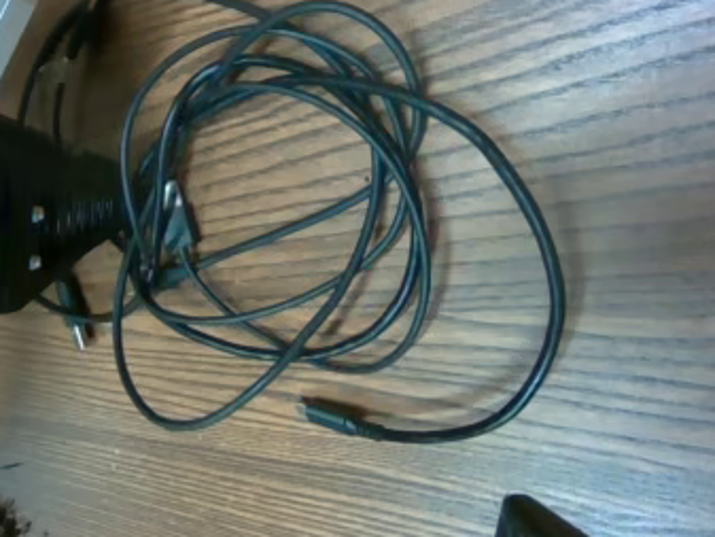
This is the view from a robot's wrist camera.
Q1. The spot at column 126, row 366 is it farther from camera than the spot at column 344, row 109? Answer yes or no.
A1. Yes.

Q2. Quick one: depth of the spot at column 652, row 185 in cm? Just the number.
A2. 22.9

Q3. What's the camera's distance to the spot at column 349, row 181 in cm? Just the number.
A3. 27.2

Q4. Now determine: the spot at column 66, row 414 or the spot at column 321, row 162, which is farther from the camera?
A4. spot at column 66, row 414

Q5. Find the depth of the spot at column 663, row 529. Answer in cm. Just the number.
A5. 25.2

